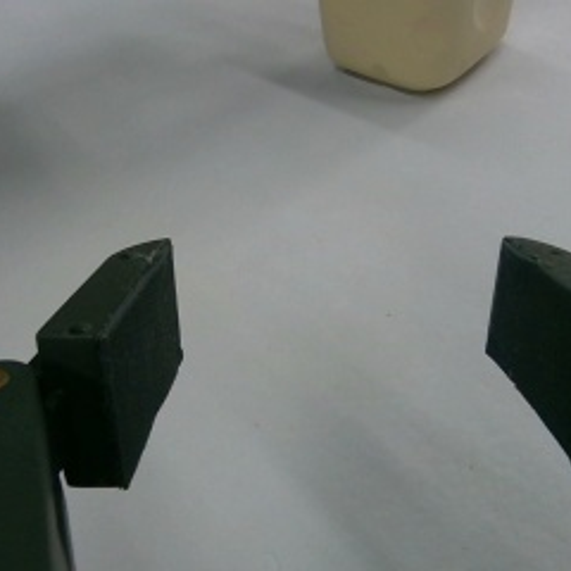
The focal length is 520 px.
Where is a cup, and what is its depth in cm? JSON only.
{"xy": [415, 39], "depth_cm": 24.3}
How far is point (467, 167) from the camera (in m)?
0.23
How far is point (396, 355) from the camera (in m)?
0.17
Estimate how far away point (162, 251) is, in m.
0.10
